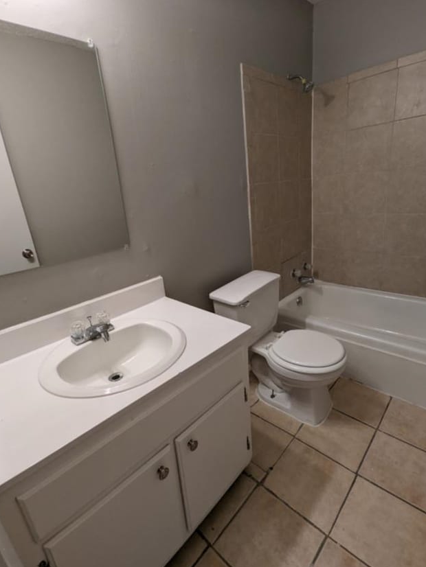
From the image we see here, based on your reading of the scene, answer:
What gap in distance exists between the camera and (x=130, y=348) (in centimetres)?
115

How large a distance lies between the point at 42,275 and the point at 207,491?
0.98 m

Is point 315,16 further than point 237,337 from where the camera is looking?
Yes

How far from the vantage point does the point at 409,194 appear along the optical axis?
1955 mm

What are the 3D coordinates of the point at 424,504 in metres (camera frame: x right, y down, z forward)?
(0.84, 0.88, 1.17)

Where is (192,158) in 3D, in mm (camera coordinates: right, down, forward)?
(-100, -617, 1434)

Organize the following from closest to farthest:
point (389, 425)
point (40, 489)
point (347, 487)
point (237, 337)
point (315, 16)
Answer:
point (40, 489), point (237, 337), point (347, 487), point (389, 425), point (315, 16)

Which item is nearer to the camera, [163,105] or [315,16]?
[163,105]

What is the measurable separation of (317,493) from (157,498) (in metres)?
0.76

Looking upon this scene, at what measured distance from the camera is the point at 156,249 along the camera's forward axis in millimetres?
1369

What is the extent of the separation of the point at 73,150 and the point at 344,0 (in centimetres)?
210

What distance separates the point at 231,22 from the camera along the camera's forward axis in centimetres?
148

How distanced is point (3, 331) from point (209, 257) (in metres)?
0.99

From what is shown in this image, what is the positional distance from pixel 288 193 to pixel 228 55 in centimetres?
93

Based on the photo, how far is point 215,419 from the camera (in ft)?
3.36

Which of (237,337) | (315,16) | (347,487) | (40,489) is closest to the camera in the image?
(40,489)

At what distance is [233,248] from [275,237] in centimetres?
46

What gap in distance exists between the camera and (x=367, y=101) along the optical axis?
6.44 feet

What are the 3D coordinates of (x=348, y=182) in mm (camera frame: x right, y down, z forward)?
(1021, -758, 2194)

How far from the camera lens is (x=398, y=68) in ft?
5.92

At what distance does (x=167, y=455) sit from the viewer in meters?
0.88

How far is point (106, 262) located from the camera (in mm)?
1210

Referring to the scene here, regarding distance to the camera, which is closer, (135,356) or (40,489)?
(40,489)
